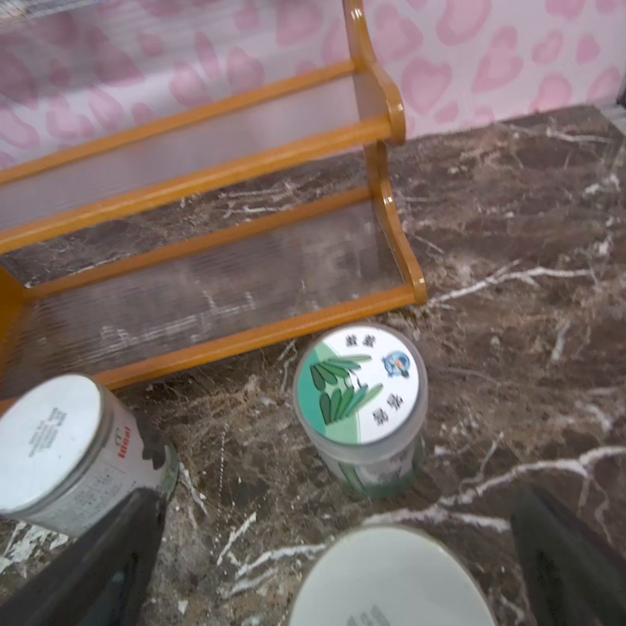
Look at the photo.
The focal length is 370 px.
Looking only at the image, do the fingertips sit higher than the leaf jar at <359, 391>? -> Nope.
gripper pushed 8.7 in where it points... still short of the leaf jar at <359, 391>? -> Nope.
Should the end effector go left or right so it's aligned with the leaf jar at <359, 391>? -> right
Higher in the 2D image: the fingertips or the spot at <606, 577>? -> The fingertips.
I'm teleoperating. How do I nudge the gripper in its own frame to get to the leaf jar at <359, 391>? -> Right by 0.6 in, then down by 2.4 in, then forward by 4.6 in.
